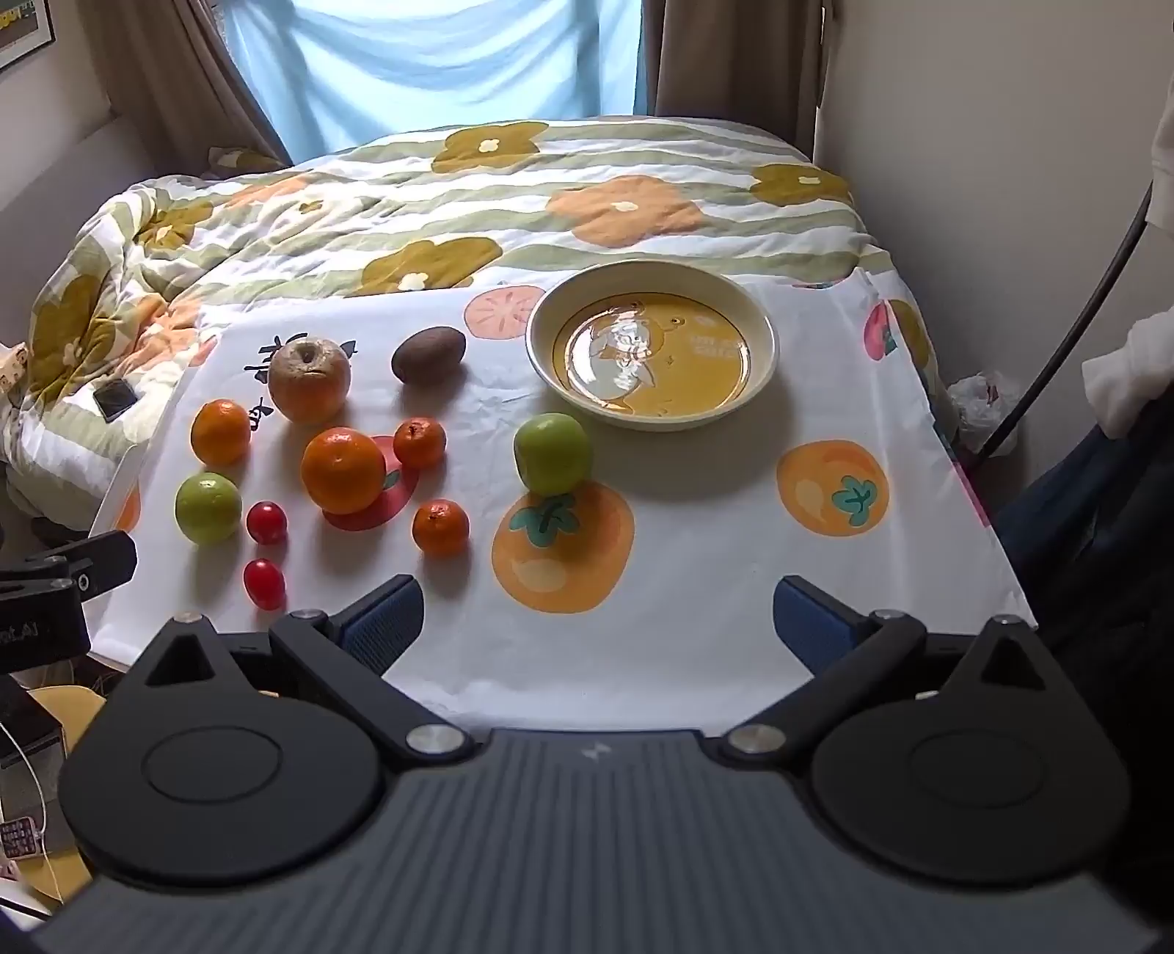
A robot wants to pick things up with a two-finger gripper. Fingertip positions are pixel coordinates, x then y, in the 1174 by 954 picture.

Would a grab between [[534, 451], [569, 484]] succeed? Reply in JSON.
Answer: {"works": false, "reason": "too_narrow"}

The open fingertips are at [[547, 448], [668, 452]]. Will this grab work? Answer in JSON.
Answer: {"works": false, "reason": "finger_hits_object"}

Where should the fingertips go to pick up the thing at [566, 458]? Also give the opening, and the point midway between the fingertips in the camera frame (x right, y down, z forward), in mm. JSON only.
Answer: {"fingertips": [[503, 473], [607, 458]], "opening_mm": 71, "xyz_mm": [-25, 11, 372]}

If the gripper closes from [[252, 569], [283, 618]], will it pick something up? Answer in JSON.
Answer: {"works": true}

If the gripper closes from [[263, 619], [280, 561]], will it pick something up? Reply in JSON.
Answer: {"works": true}

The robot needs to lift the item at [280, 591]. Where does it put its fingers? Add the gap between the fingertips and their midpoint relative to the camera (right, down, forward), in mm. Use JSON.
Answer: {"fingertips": [[251, 618], [291, 562]], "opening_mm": 52, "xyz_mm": [-224, 98, 326]}

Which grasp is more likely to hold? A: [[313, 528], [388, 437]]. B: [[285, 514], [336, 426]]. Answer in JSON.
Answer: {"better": "A", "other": "slips"}

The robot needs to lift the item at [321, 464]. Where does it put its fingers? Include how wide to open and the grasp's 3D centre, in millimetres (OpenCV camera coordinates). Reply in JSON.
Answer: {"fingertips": [[302, 510], [393, 448]], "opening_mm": 82, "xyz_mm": [-175, 21, 364]}

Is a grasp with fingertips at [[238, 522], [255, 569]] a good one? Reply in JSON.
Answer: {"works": false, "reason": "slips"}

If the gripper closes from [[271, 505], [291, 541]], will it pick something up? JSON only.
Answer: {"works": true}

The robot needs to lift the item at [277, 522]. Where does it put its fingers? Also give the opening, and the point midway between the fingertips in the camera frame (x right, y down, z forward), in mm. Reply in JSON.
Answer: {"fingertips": [[250, 549], [293, 509]], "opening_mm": 47, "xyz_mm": [-240, 59, 356]}

